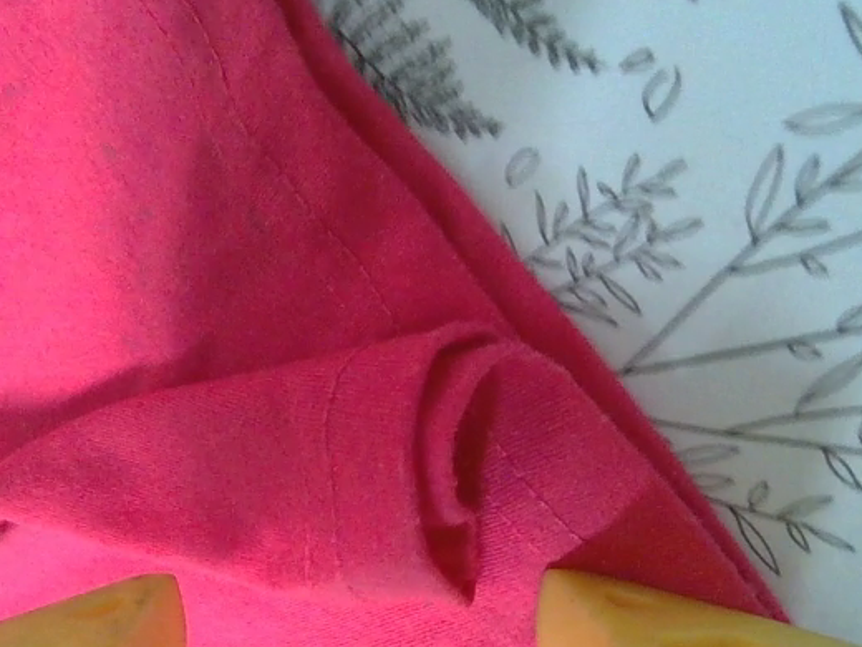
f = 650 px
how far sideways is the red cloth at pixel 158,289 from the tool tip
left: 3.3 centimetres

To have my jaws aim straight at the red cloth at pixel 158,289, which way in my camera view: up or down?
up

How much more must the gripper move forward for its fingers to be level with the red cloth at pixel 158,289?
3.1 centimetres

